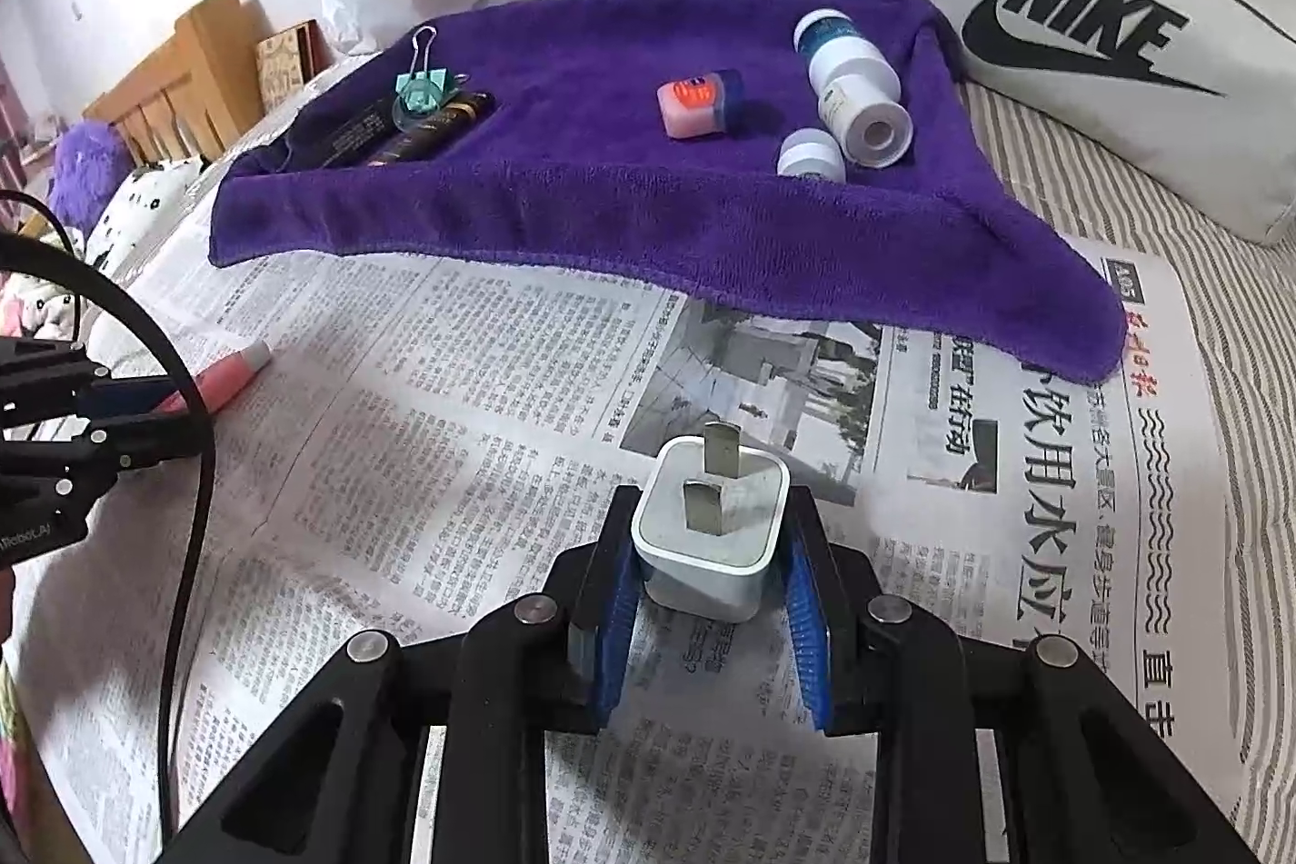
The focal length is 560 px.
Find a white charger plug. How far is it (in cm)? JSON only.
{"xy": [709, 515], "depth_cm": 9.8}
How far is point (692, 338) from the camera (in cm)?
16.1
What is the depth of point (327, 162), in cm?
22.6
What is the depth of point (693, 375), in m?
0.153
